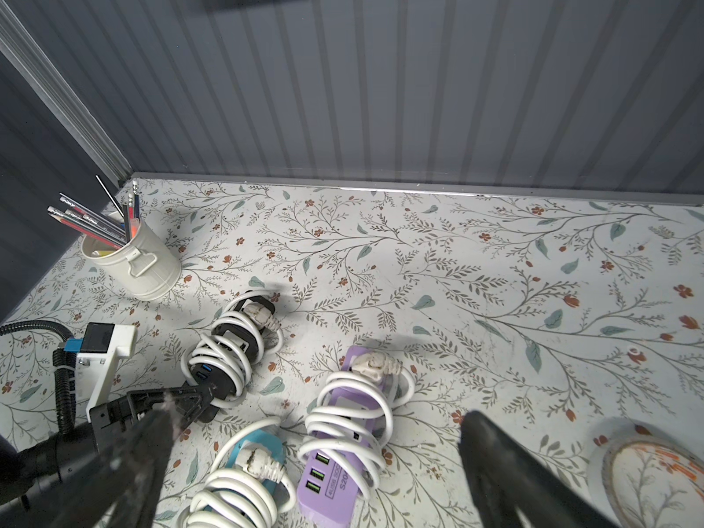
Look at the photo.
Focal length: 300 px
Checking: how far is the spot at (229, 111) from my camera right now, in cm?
54.0 centimetres

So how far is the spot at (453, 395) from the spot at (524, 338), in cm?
11.1 centimetres

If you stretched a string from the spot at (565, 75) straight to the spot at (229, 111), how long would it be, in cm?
52.4 centimetres

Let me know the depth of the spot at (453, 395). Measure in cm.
35.2 centimetres

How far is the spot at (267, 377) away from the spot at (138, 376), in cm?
19.4 centimetres

